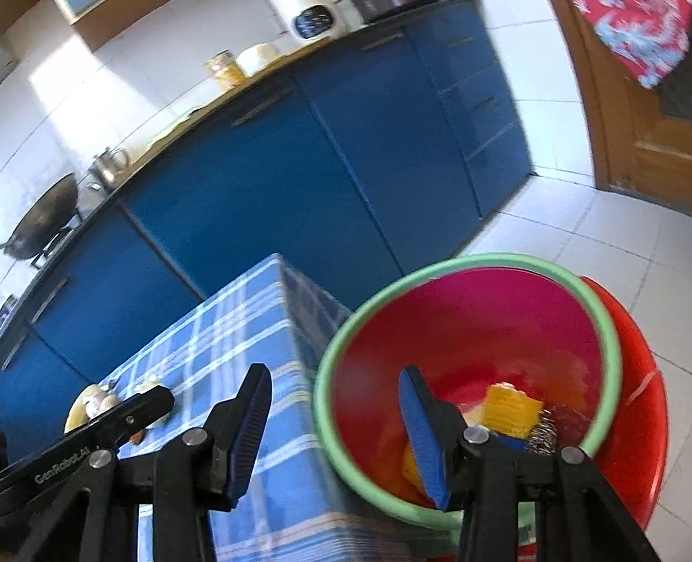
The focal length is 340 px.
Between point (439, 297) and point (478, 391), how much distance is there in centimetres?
18.8

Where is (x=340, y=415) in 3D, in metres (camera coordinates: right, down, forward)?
(-0.004, 0.111, 0.262)

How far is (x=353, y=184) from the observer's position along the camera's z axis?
0.822 metres

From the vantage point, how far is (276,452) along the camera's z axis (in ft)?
0.766

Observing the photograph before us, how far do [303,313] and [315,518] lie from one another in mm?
266

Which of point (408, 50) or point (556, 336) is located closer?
point (556, 336)

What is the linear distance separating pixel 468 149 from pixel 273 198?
2.158 ft

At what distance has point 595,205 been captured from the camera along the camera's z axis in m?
0.926

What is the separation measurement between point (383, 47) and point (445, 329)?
762 millimetres

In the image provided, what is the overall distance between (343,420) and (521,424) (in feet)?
0.832

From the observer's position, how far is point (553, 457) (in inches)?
2.71

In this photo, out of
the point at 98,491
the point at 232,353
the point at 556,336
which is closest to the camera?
the point at 98,491

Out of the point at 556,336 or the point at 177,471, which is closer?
the point at 177,471

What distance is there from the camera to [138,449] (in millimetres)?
313

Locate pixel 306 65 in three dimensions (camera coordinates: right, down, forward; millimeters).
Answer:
(-88, -499, 653)

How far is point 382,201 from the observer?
0.879 metres

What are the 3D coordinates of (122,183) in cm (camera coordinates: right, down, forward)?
(-45.1, -20.2, 54.7)

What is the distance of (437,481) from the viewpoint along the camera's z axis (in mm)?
70

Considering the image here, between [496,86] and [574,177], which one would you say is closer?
[496,86]

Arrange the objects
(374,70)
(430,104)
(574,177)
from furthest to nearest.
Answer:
1. (574,177)
2. (430,104)
3. (374,70)

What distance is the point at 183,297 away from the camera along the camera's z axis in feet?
2.300

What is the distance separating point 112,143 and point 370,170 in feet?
2.900

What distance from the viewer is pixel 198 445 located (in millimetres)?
71
